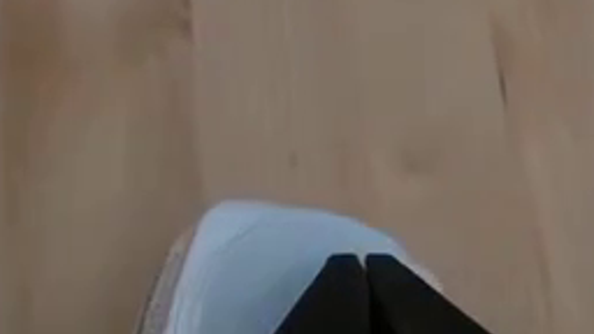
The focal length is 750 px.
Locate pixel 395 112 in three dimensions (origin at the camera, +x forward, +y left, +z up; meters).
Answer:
(0.219, -0.029, 0.016)

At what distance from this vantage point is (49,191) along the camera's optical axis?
0.19m

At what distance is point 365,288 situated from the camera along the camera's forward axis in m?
0.09

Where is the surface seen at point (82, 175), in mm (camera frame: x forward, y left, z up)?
(190, 54, -2)

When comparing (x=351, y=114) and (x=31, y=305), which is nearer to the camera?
(x=31, y=305)

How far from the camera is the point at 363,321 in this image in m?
0.08

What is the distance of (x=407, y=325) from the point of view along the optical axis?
0.268 feet

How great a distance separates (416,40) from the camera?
22.7 centimetres

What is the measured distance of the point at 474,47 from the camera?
23.3 cm

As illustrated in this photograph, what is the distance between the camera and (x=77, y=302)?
18.2 cm

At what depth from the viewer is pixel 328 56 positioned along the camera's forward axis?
0.713ft

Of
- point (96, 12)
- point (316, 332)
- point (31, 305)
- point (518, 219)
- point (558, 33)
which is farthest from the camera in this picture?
point (558, 33)

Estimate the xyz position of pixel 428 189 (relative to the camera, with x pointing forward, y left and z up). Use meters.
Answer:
(0.216, -0.038, -0.006)

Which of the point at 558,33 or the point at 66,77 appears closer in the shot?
the point at 66,77

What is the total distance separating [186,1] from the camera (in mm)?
209

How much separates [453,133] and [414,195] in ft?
0.08

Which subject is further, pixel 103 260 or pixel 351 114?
pixel 351 114

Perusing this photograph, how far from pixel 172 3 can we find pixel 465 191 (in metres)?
0.10

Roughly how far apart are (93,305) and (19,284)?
0.71 inches

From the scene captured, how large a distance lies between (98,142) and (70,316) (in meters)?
0.04

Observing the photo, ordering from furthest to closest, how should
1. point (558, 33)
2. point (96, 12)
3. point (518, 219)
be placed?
point (558, 33) > point (518, 219) > point (96, 12)

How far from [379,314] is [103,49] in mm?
137
